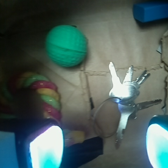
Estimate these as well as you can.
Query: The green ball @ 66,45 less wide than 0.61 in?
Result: No.
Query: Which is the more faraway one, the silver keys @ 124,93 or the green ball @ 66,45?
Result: The silver keys.
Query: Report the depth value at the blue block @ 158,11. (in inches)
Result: 4.6 in.
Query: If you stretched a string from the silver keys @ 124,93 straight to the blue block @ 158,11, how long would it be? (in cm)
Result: 9.8 cm.
